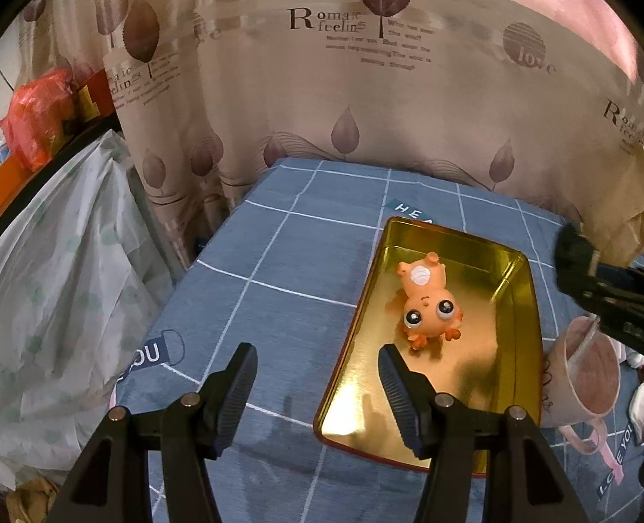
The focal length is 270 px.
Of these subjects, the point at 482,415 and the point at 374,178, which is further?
the point at 374,178

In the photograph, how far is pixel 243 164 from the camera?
0.486 m

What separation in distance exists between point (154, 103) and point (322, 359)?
1.658 feet

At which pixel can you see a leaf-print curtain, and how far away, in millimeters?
[322, 88], 364 millimeters

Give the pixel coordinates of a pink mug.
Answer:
[588, 376]

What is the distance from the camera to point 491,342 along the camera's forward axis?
0.729 feet

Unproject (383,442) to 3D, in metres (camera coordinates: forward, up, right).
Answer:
(0.171, -0.145, 0.051)

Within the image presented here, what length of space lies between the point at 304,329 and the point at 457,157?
376 mm

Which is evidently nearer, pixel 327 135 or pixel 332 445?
pixel 332 445

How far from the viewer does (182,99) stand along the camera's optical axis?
409 mm

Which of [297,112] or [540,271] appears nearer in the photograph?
[540,271]

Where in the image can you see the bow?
(573, 260)

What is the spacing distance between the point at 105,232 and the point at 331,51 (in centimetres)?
57.8

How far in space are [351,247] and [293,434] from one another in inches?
8.56

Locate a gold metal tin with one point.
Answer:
(352, 359)

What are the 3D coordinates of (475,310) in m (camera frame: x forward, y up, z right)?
(0.248, -0.051, 0.167)

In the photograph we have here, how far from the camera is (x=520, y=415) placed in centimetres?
5.6

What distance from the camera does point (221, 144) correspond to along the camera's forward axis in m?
0.425

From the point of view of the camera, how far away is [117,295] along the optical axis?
47.1 cm

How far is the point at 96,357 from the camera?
44.3 centimetres

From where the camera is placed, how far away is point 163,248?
641mm
